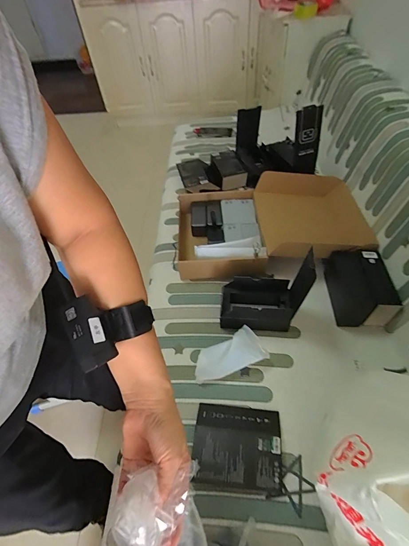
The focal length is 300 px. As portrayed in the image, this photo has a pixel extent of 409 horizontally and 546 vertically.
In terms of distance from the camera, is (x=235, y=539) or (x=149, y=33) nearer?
(x=235, y=539)

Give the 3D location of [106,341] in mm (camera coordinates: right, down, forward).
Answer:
(-97, 67, 299)

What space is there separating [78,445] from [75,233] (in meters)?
0.867

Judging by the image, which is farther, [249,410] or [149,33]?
[149,33]

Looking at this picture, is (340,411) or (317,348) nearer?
(340,411)

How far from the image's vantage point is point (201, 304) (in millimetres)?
889

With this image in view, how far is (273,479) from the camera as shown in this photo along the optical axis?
0.585 meters

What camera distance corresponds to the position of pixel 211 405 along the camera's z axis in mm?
702

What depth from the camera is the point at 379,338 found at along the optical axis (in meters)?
0.774

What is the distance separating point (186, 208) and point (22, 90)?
916mm

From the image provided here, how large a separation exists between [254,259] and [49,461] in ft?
2.203

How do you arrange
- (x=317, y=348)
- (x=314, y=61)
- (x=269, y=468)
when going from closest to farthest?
1. (x=269, y=468)
2. (x=317, y=348)
3. (x=314, y=61)

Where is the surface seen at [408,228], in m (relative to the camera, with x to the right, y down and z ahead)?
(0.509, -0.110, 0.758)

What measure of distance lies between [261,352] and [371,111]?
87.6 cm

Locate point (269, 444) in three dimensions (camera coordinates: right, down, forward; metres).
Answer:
(0.133, 0.351, 0.625)

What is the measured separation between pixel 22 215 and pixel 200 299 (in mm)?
694

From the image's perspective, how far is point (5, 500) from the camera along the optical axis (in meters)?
0.459

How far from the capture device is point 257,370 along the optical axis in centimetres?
75.3

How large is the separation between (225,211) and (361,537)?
89.7 cm

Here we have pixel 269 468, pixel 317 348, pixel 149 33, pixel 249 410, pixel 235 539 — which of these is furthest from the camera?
pixel 149 33

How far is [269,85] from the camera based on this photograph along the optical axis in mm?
1877

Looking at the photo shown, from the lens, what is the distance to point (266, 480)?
585 mm

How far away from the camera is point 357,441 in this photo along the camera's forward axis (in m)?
0.488
